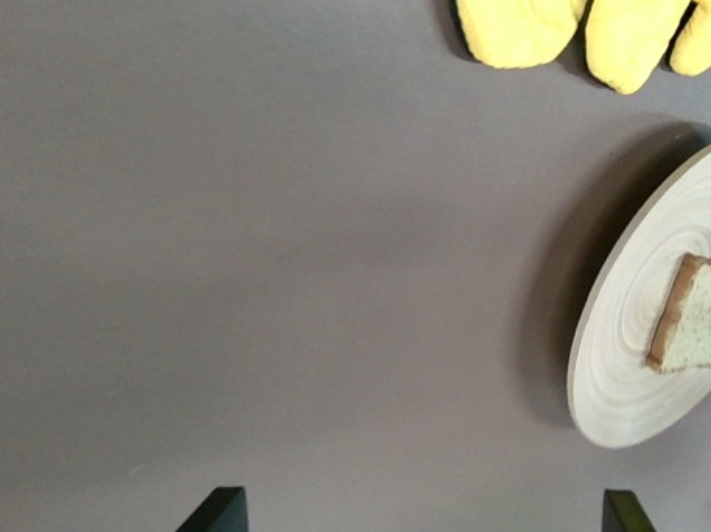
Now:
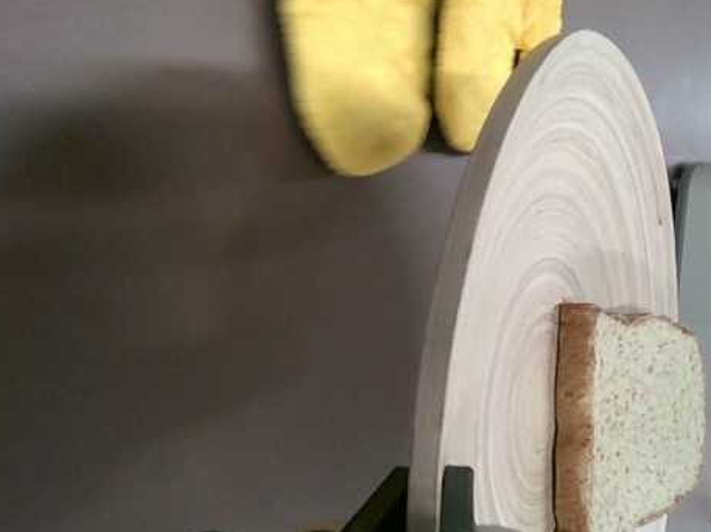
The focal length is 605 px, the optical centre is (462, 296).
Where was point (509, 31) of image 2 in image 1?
out of view
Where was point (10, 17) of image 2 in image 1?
out of view
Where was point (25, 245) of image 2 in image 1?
[211, 23]
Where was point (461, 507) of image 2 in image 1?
on the gripper
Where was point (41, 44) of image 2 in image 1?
out of view
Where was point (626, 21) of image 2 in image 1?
out of view
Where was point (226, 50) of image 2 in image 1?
out of view
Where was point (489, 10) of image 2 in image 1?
out of view
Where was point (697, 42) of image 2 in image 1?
out of view
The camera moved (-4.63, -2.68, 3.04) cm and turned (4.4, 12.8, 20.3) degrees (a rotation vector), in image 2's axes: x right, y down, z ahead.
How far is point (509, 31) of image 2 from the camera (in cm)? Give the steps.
Same point in image 1: out of view, so can't triangulate
Depth by eye ≈ 37.5 cm
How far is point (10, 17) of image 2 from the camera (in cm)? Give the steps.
Same point in image 1: out of view, so can't triangulate
Depth by eye ≈ 18.4 cm
